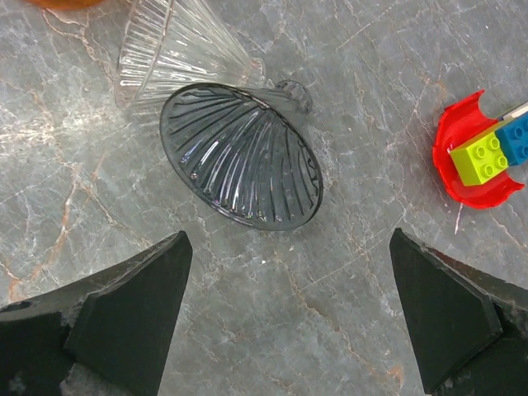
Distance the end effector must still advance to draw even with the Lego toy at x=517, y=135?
~12.9cm.
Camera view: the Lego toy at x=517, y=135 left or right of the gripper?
Right.
